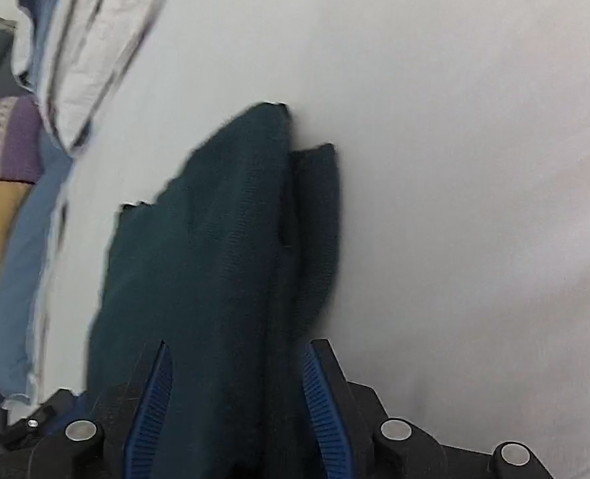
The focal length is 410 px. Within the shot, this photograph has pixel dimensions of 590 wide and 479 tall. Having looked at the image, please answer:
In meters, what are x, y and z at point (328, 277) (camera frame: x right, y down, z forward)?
(0.015, 0.017, 0.187)

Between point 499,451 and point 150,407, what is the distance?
0.08 metres

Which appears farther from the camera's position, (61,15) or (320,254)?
(61,15)

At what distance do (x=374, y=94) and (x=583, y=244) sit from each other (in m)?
0.13

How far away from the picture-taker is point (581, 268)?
0.11 meters

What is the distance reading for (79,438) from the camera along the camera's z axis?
0.217ft

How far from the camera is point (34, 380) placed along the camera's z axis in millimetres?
761

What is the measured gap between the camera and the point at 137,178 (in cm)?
46.5

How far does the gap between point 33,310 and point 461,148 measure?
38.00 inches

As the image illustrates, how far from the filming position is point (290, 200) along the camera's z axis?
207 millimetres

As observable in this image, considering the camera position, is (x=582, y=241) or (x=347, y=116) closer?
(x=582, y=241)

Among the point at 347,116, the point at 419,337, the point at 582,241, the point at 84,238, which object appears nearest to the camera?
the point at 582,241

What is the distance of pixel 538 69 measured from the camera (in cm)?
13.0

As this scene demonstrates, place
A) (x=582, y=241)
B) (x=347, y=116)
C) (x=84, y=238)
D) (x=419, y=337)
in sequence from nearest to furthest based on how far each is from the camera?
1. (x=582, y=241)
2. (x=419, y=337)
3. (x=347, y=116)
4. (x=84, y=238)

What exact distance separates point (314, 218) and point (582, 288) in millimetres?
126

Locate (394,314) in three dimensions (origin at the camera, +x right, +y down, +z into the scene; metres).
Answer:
(0.039, 0.029, 0.159)

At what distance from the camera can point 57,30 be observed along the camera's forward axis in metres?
0.72

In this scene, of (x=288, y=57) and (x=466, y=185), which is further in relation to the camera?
(x=288, y=57)

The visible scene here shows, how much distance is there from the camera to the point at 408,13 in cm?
19.0

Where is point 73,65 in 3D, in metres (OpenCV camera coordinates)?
(-0.486, -0.400, 0.780)

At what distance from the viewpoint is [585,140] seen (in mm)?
112

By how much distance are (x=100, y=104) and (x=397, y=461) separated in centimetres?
94.9

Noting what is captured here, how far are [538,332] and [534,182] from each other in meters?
0.05
